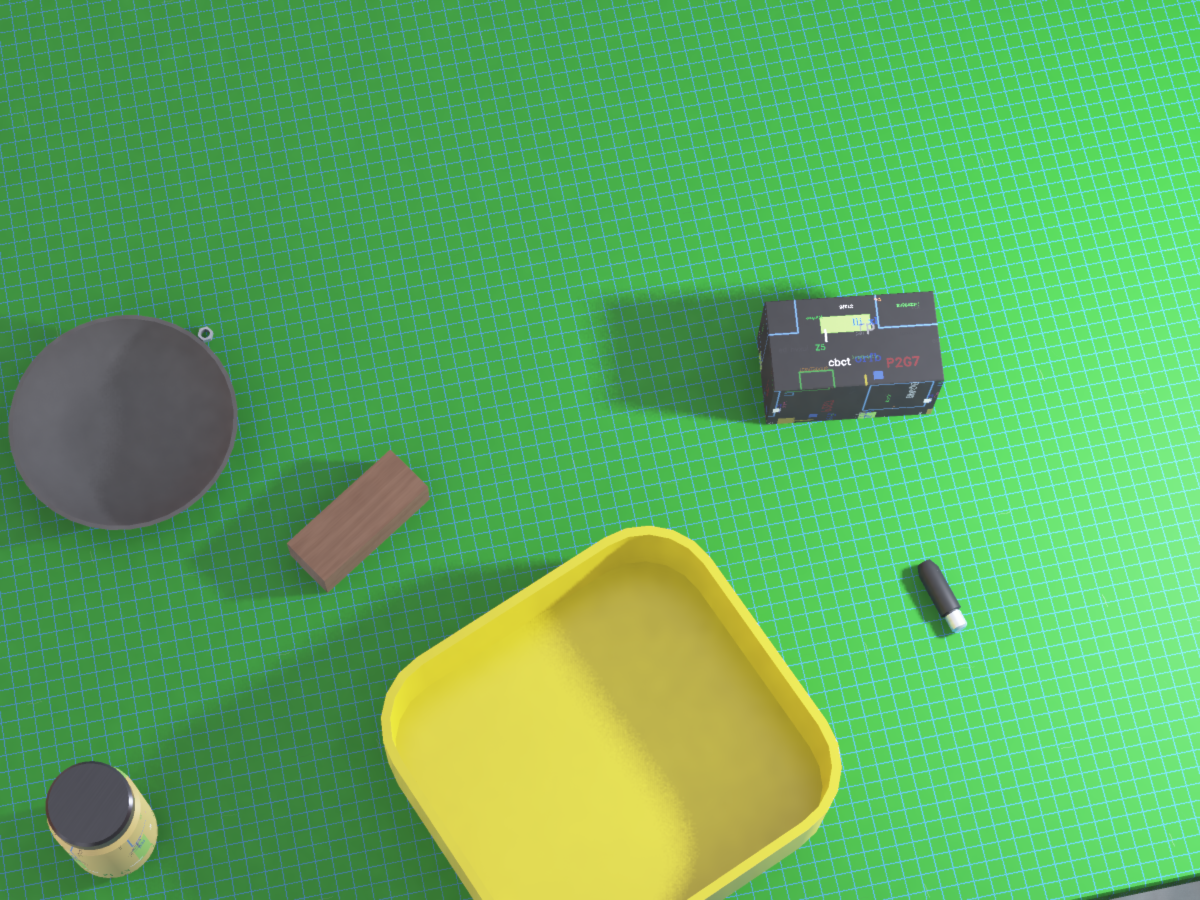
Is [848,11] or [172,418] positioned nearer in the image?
[172,418]

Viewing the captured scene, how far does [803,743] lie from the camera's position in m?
1.825

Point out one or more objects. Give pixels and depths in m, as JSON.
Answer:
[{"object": "block", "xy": [358, 521], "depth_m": 1.843}, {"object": "bin", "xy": [612, 735], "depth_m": 1.824}]

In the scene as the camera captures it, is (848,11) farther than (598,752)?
Yes

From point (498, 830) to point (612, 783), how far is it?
0.083 metres

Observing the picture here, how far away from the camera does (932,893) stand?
1796mm

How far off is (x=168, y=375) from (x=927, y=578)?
0.554 metres

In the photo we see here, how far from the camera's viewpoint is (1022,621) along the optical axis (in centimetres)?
186.0

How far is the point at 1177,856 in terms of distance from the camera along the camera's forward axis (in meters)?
1.808

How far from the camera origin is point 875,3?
2015 mm

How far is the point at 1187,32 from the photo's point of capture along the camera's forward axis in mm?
2012

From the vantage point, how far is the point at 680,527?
73.88 inches

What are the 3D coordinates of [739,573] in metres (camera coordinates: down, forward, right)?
(0.086, 1.867, 0.097)

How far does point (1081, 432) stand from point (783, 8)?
39.5 cm

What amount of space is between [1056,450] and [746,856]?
1.212 ft

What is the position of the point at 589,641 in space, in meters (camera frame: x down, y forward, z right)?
(0.132, 1.845, -0.007)

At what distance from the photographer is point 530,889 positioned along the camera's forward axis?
1789mm

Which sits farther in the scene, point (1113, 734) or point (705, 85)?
point (705, 85)
